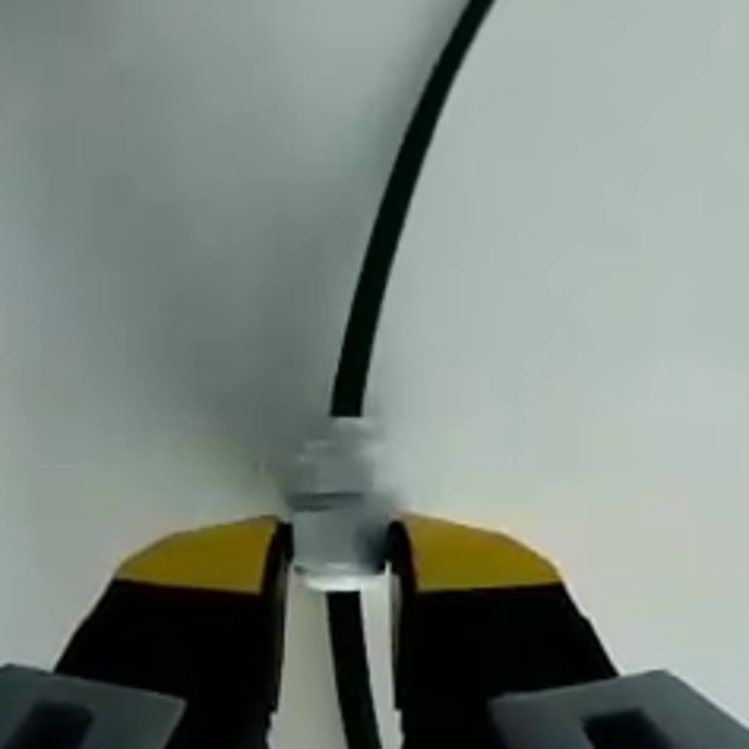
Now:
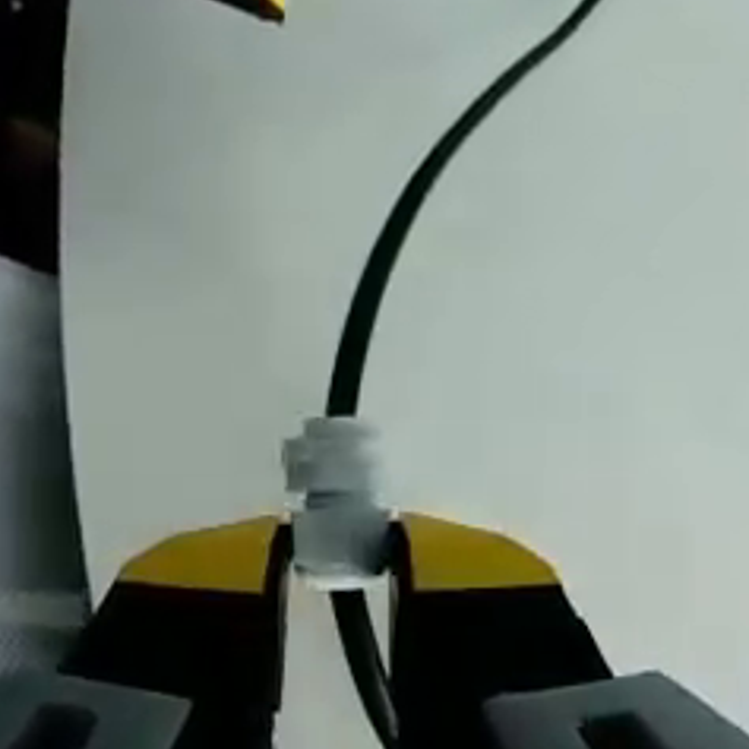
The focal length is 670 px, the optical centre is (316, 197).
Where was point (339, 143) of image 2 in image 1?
[235, 30]
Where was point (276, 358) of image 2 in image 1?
[103, 320]
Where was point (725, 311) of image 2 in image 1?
out of view
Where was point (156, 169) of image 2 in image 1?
[18, 62]
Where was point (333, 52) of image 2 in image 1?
out of view
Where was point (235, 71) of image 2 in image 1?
out of view
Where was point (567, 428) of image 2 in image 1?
[505, 478]
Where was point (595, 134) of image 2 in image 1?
[593, 34]
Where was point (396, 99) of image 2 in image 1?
out of view
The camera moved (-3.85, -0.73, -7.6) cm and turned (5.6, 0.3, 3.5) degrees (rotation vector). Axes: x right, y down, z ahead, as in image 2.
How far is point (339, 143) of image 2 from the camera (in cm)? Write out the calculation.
In image 1: (235, 30)
Lens distortion: small
Without the rotation = (235, 30) rotated by (-5.6, -0.3, -3.5) degrees = (225, 103)
Disparity in x = 225 - 339 = -114 px
Pixels from centre = 225 - 316 = -91 px
Depth = (focal length · move right - pixels from centre · move ahead) / disparity = (670 · (-3.85) - (-91) · (-7.6)) / (-114) = (-2579.5 - 691.6) / (-114) = -3271.1 / (-114) = 28.7 cm
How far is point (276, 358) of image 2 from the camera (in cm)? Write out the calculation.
In image 1: (103, 320)
Lens distortion: too large to triangulate
Estimated depth ≈ 23.5 cm
